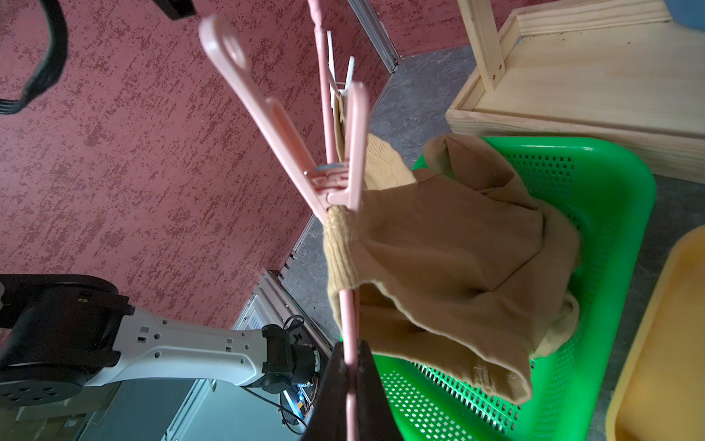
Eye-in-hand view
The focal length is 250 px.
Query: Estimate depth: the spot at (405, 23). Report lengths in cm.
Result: The camera is 67.0 centimeters from the spot at (405, 23).
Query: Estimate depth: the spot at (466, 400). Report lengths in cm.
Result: That's 32.3 centimeters.
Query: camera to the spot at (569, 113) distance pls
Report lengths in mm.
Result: It's about 390 millimeters away.
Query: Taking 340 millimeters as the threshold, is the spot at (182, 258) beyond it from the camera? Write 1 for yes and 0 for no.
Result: 1
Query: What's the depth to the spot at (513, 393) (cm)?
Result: 20.9 centimeters.
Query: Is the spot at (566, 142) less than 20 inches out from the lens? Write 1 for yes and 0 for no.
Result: 1
